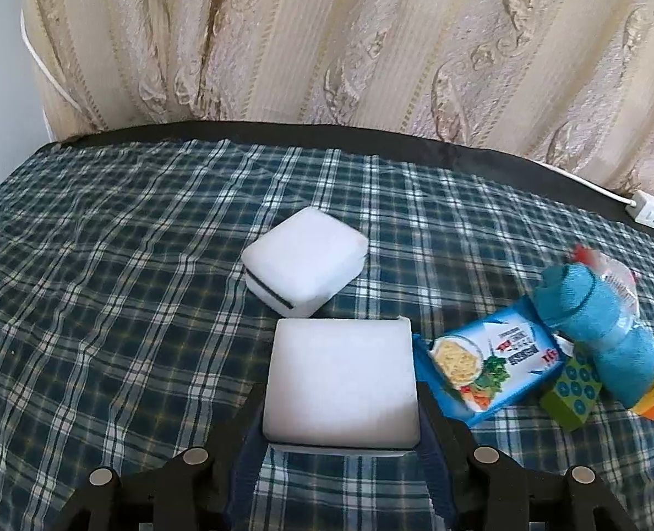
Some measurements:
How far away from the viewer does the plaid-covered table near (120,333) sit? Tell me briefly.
I'd estimate 16.4 cm.
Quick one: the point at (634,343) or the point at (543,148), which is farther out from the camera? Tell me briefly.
The point at (543,148) is farther.
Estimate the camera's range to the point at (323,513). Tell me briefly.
I'd say 11.0 cm.
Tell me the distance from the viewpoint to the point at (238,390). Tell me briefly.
Its depth is about 14.8 cm.
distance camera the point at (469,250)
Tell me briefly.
The camera is 24.0 cm from the point at (469,250).
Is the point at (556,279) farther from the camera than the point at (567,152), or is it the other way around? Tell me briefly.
The point at (567,152) is more distant.
